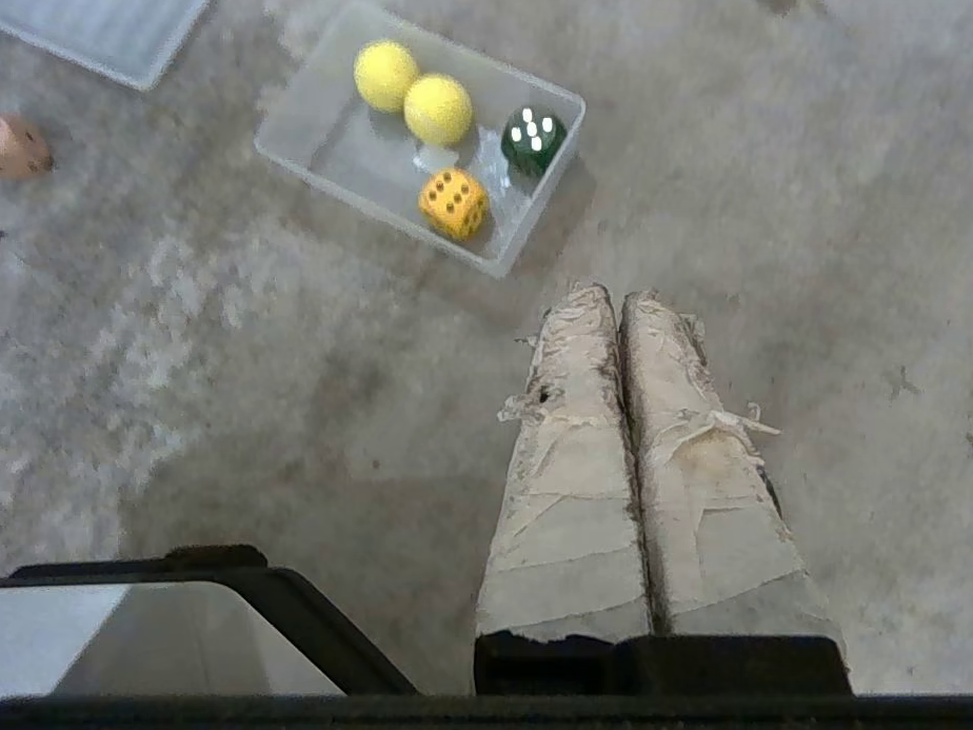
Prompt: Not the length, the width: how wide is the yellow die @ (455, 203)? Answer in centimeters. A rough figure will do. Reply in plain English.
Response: It measures about 7cm.

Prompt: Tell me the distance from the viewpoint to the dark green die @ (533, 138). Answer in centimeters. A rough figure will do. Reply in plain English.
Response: It's 64cm away.

